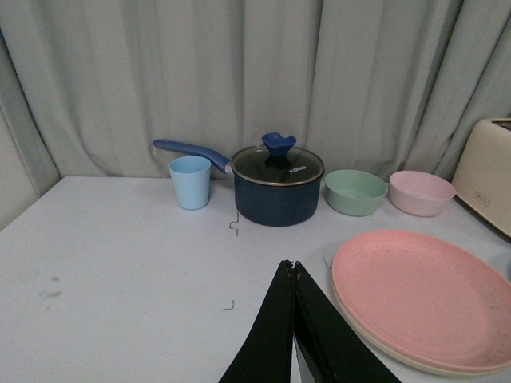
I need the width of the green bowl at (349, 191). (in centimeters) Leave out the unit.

11.2

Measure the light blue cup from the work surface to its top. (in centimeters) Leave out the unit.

8.3

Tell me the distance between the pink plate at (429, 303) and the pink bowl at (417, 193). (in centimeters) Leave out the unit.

31.2

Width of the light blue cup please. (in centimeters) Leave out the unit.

6.6

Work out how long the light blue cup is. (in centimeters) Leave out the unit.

10.3

